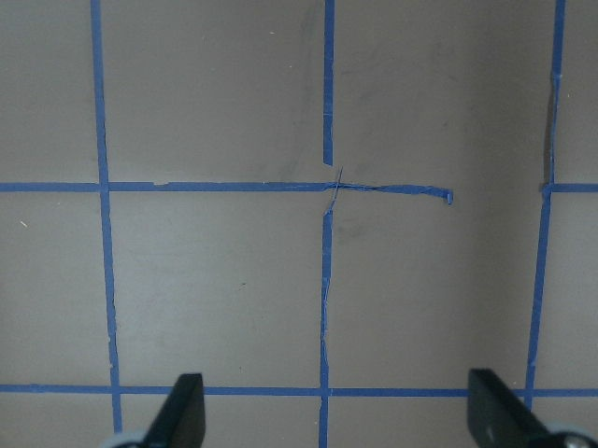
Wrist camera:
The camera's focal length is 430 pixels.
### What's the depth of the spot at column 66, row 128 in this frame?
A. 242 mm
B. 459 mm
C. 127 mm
B

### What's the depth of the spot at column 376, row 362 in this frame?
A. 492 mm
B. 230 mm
A

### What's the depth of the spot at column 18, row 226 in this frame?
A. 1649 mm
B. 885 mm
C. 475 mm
C

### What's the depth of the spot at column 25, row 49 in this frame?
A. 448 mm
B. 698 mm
A

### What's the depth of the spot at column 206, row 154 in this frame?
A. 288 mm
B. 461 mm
B

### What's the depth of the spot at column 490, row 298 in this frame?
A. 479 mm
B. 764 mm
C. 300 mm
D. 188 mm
A

